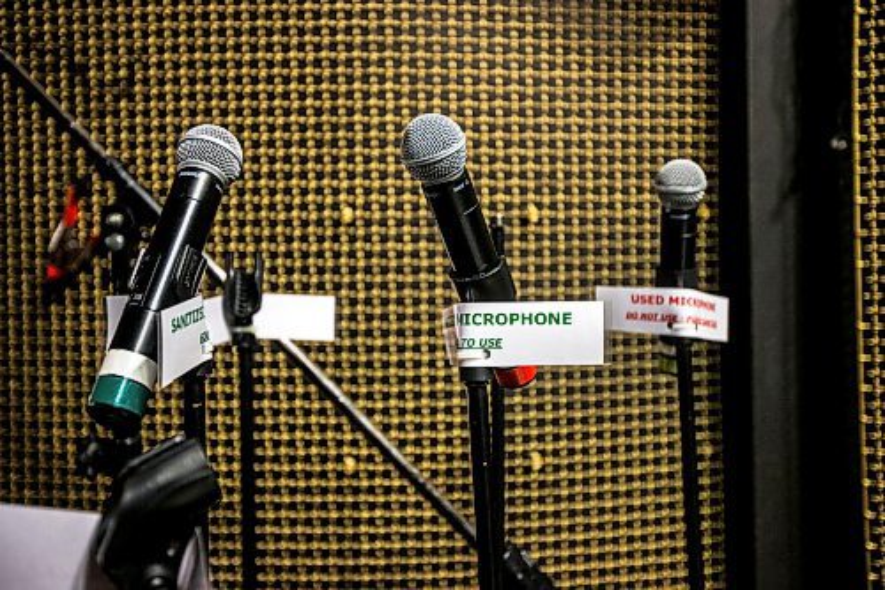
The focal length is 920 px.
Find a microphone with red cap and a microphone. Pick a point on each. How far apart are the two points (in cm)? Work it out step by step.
Microphone with red cap: at (459, 220), depth ≈ 64.0 cm
Microphone: at (165, 277), depth ≈ 64.8 cm
Gap in the image plane ≈ 21.0 cm
Depth gap = 64.8 - 64.0 = 0.8 cm
Distance = sqrt(gap in the image plane^2 + depth gap^2) = sqrt(21.0^2 + 0.8^2) = 21.0 cm
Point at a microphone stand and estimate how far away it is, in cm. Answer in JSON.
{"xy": [482, 475], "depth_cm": 65.5}
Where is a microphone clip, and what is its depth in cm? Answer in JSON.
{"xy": [243, 295], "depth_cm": 76.7}
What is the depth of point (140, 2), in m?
1.094
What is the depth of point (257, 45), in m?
1.094
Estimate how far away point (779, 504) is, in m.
1.069
